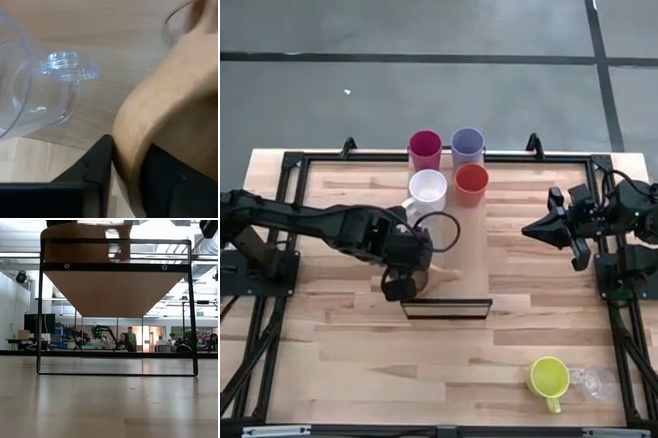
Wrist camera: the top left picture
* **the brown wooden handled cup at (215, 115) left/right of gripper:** Right.
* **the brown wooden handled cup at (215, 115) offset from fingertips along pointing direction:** 1.4 cm.
